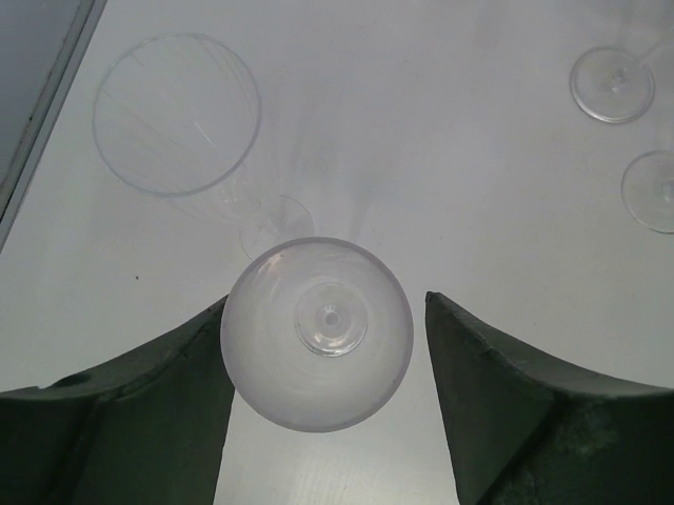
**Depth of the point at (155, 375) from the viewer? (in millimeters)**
About 79 millimeters

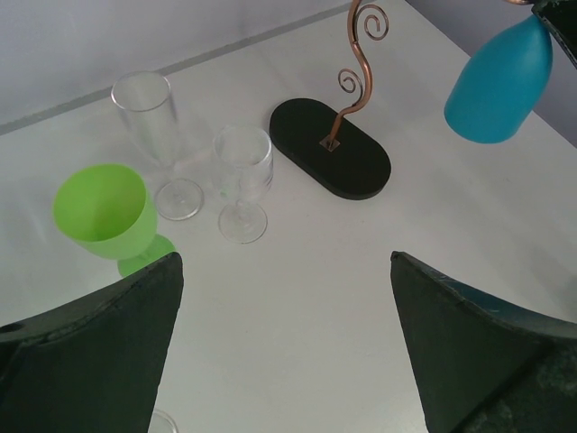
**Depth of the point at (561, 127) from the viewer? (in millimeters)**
About 685 millimeters

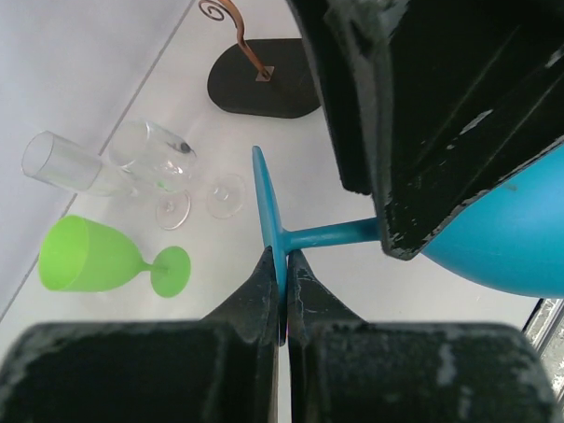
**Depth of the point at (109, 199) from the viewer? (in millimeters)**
About 649 millimeters

